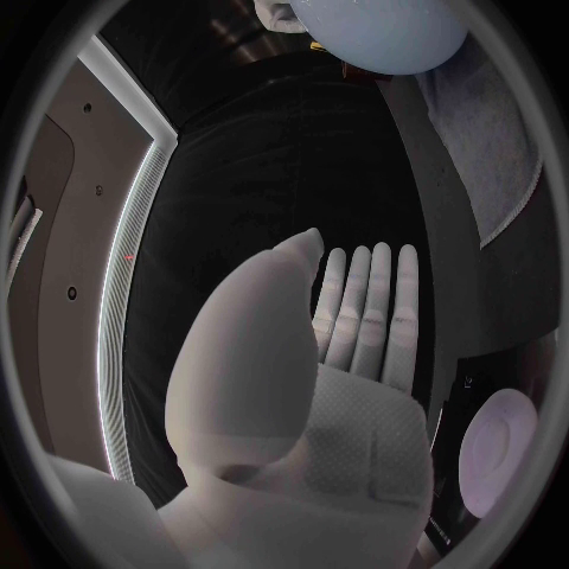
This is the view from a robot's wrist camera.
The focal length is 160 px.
measured depth of the point at (x=396, y=229) ... 490 mm
depth to the point at (x=218, y=253) ... 666 mm
the point at (x=221, y=164) camera depth ... 794 mm
more remote of the point at (x=193, y=221) and the point at (x=283, y=213) ... the point at (x=193, y=221)
the point at (x=244, y=153) depth ... 755 mm
measured depth of the point at (x=155, y=333) ... 705 mm
real distance the point at (x=244, y=153) to the point at (x=283, y=213) ... 436 mm
